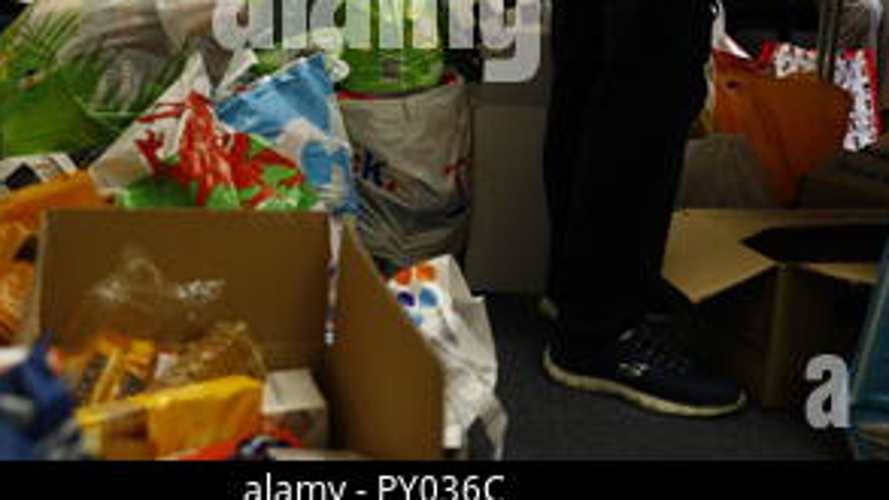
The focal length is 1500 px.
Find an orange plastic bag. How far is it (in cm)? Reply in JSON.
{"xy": [16, 250], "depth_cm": 176.8}
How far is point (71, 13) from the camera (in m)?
2.127
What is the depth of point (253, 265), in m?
1.696
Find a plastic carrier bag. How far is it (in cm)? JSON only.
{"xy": [95, 46], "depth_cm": 210.6}
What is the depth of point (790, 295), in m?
1.954
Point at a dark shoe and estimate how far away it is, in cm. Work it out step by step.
Pixel: (647, 374)
Opposite edges: (547, 353), (744, 395)
Size in pixels = sqrt((744 - 547)^2 + (395 - 353)^2) = 201 px
Physical size ≈ 26.2 cm
Depth = focal length * physical size / size in pixels = 1500 * 26.2 / 201 = 195.5 cm
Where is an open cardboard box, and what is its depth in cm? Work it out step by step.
Pixel: (271, 307)
Opposite edges: (50, 213), (441, 389)
Size in pixels = sqrt((441 - 50)^2 + (389 - 213)^2) = 429 px
Physical size ≈ 47.4 cm
Depth = focal length * physical size / size in pixels = 1500 * 47.4 / 429 = 165.7 cm
